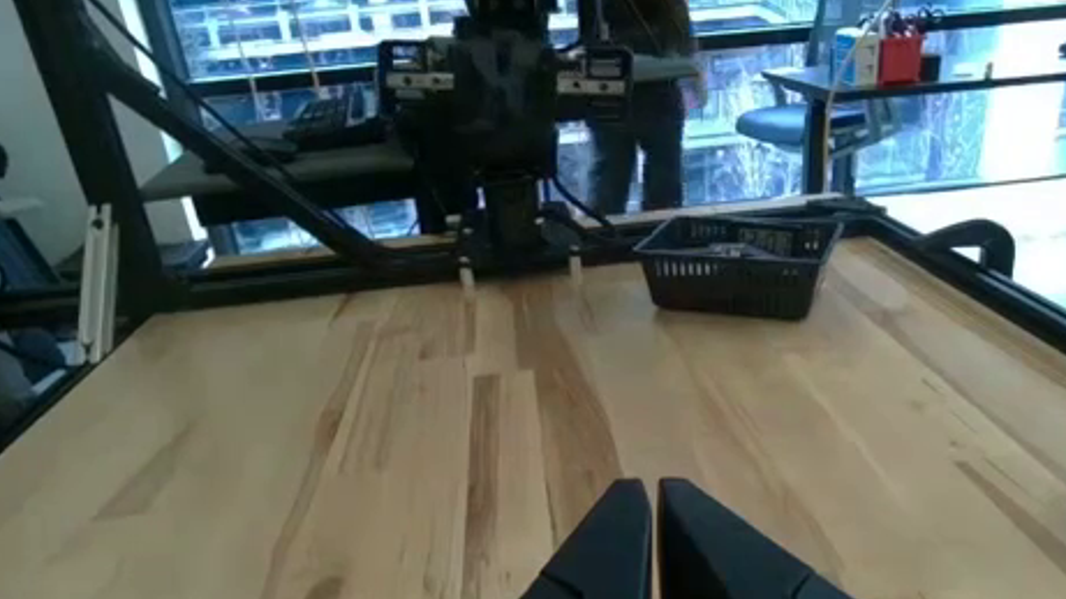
Along the camera's viewing axis, the dark basket at pixel <708, 283> is sixty-one centimetres out.
The dark basket at pixel <708, 283> measures fourteen centimetres across.
